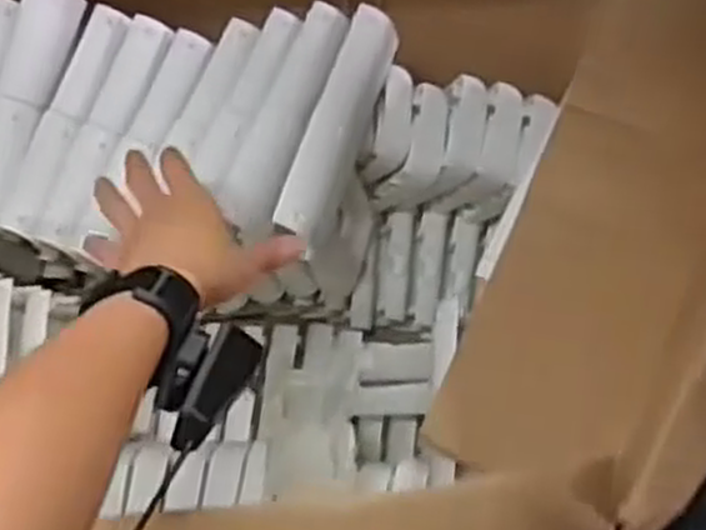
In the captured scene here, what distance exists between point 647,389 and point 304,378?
1.078 ft

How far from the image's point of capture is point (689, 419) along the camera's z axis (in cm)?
58.1

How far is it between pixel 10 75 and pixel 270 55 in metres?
0.207

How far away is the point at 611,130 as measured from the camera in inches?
28.55

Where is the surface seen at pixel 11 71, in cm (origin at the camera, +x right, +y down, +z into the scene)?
(-27.1, -15.3, 79.1)

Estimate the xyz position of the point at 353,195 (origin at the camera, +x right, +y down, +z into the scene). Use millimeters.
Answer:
(0, -63, 907)

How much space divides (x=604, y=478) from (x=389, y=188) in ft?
1.237

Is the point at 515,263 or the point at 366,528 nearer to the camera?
the point at 366,528

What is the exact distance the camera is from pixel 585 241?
71.5 centimetres

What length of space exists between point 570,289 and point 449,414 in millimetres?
124

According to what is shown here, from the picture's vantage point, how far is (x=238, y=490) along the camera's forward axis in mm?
784

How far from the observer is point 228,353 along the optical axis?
0.548 meters

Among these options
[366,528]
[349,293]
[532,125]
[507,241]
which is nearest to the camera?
[366,528]

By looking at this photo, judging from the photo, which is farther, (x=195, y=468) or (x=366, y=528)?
(x=195, y=468)

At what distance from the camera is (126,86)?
0.807 metres

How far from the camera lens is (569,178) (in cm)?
73.4

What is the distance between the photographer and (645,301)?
685 millimetres

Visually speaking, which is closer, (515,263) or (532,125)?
(515,263)

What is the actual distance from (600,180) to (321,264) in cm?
29.9

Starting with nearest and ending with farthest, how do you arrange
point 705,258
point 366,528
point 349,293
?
point 366,528, point 705,258, point 349,293

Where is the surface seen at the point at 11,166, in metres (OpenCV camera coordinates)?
(-0.270, -0.078, 0.790)

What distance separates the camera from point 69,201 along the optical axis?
0.788 m

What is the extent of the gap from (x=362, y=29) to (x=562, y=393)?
340 mm
